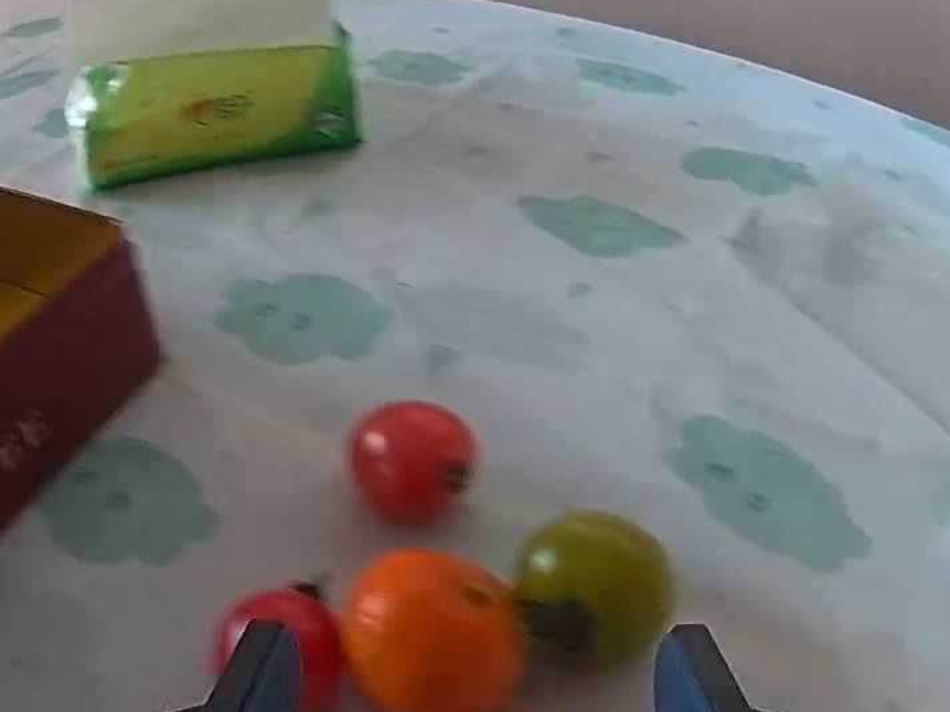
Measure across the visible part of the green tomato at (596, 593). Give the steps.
Physical span ≈ 3.5 cm
Edge pixels: (572, 513), (618, 666)
Apparent span = √((618 - 572)² + (666 - 513)²) = 160 px
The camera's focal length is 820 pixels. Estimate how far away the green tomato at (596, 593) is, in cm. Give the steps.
Distance from the camera = focal length · physical span / apparent span = 820 · 3.5 / 160 = 17.9 cm
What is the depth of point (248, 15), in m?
0.329
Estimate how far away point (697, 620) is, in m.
0.199
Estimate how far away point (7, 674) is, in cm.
18.0
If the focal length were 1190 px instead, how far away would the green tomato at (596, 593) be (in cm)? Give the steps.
Distance from the camera = focal length · physical span / apparent span = 1190 · 3.5 / 160 = 26.0 cm
